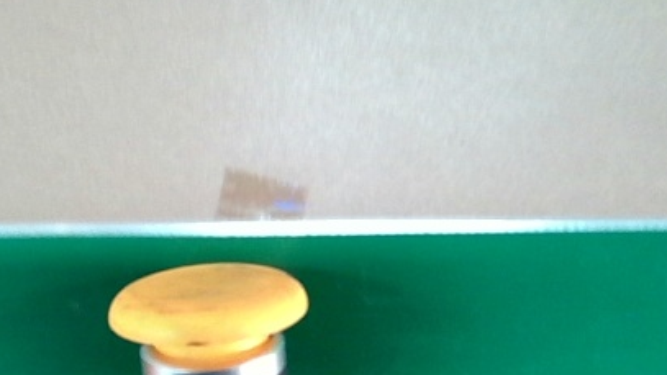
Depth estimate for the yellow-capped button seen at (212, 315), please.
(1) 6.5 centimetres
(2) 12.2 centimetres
2
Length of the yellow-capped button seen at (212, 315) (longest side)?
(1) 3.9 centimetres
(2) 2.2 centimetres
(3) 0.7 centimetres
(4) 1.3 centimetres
1
